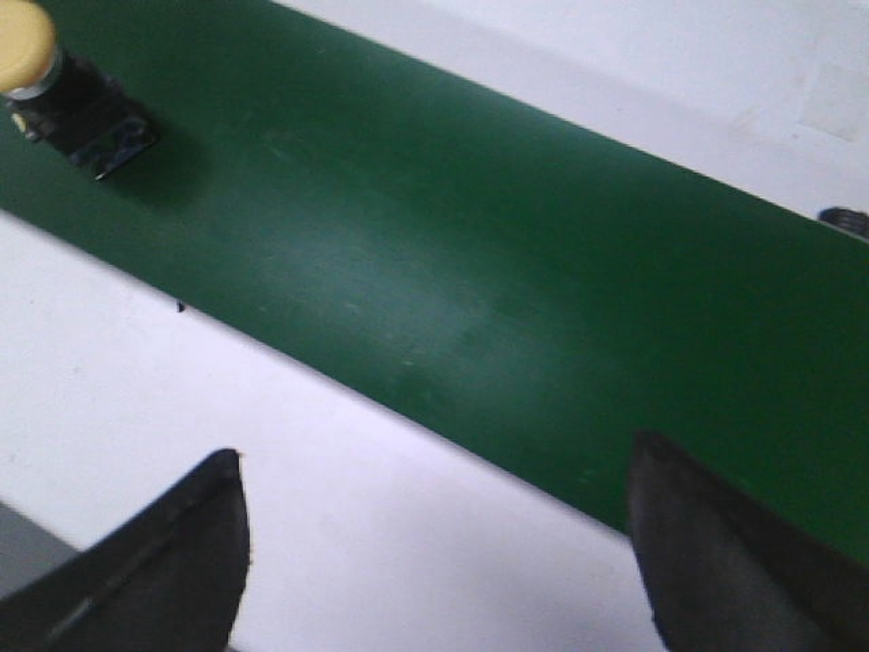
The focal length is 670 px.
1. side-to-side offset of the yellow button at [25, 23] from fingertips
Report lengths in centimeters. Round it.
15cm to the left
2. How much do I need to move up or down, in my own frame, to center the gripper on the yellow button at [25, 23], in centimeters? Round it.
8cm up
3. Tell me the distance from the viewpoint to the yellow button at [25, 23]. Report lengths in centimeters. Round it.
24cm
